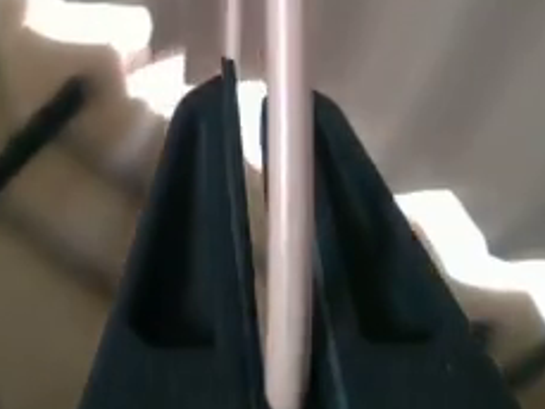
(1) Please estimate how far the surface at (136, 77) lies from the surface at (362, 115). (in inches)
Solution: roughly 14.4 inches
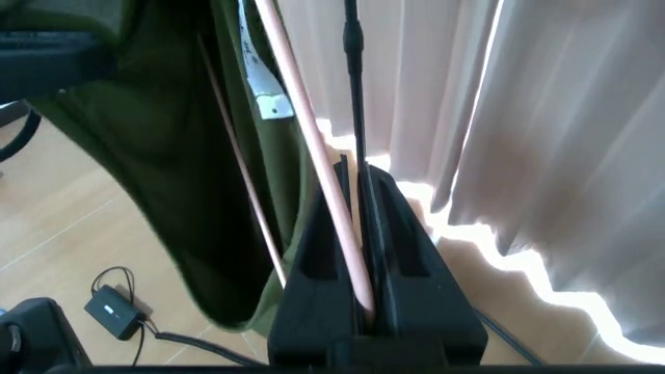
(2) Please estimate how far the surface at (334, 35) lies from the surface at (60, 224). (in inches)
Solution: roughly 54.8 inches
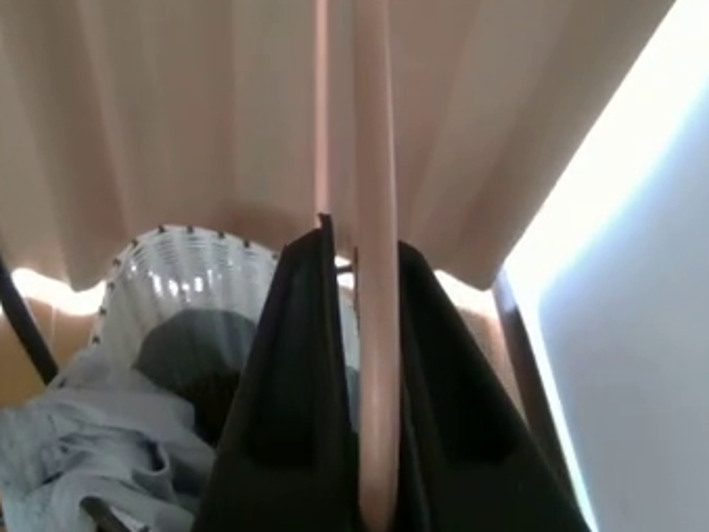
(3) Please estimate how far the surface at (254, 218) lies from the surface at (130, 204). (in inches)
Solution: roughly 8.2 inches
